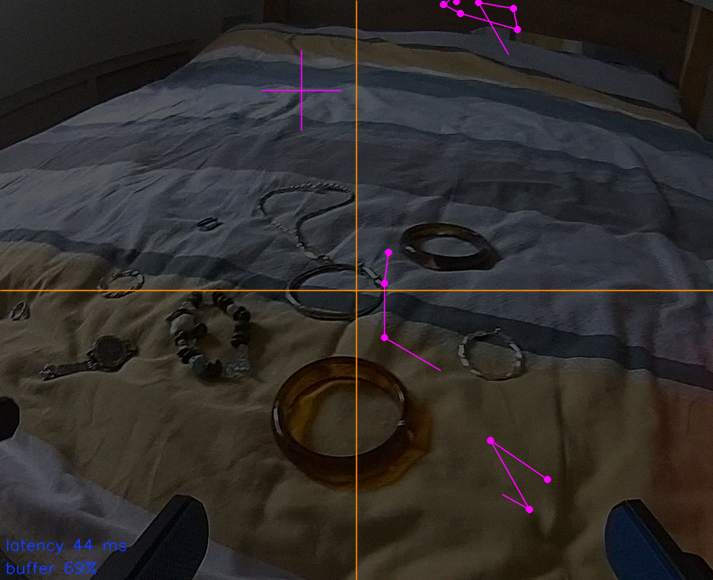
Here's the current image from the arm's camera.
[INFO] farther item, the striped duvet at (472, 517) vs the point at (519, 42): The point at (519, 42).
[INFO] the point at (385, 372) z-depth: 25.5 cm.
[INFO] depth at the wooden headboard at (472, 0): 155.3 cm.
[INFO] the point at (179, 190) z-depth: 47.6 cm.
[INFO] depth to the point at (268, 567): 16.9 cm.
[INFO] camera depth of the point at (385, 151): 58.8 cm.
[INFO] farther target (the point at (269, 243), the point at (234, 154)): The point at (234, 154).
